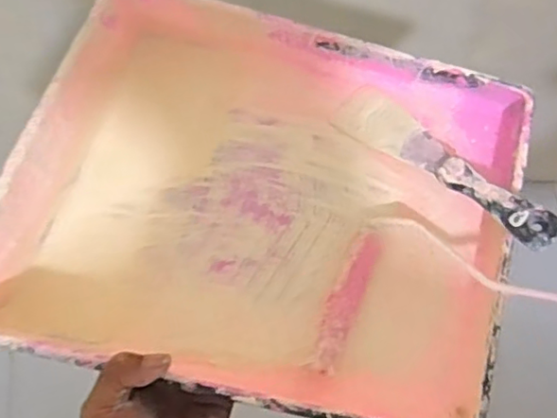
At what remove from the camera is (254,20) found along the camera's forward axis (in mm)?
501

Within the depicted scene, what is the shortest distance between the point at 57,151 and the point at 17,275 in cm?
9.5

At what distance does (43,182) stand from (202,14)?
0.580 feet

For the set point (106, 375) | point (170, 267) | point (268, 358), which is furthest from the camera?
point (170, 267)

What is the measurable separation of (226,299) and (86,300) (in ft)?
0.42

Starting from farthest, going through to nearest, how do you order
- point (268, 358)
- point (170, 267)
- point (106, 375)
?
point (170, 267) → point (268, 358) → point (106, 375)

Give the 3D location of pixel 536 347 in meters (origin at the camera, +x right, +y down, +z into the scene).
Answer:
(0.571, 0.311, 1.272)

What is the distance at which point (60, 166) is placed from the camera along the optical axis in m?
0.52

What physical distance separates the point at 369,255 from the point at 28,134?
25.4cm

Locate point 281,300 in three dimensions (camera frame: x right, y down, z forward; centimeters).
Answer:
(0.6, 6.5, 45.4)

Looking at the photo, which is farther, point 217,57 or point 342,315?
point 217,57

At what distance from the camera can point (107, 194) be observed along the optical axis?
53.7 centimetres

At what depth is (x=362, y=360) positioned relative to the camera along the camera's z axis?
43.9cm

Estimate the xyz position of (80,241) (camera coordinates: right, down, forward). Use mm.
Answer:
(-148, 23, 527)

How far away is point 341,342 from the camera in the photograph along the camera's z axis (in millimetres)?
415

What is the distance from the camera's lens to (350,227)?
1.524 ft

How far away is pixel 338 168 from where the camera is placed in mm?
481

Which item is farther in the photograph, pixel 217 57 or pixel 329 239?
pixel 217 57

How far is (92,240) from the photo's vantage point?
0.53 metres

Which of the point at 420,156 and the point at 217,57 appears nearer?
the point at 420,156

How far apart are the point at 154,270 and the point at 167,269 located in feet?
0.04

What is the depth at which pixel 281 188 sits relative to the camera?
485 mm

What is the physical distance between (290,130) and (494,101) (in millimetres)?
173
